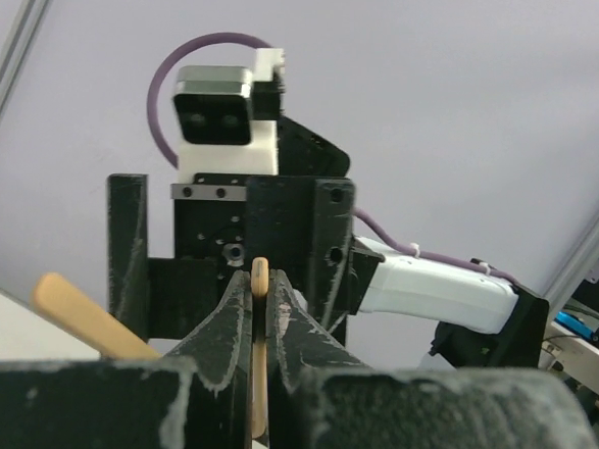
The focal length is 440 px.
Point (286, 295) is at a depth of 11.5 centimetres.
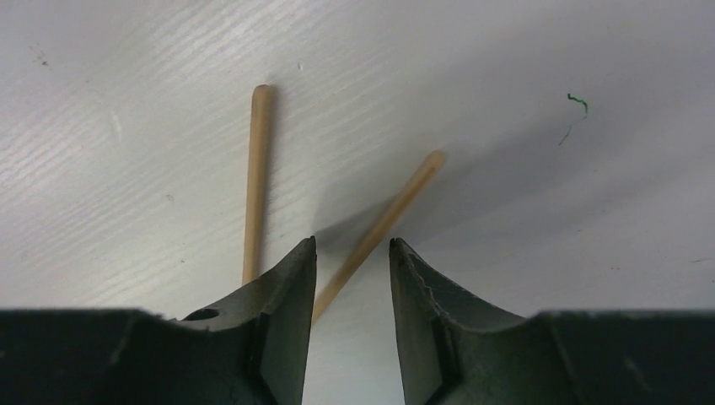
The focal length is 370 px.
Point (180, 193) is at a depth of 14.7 centimetres.
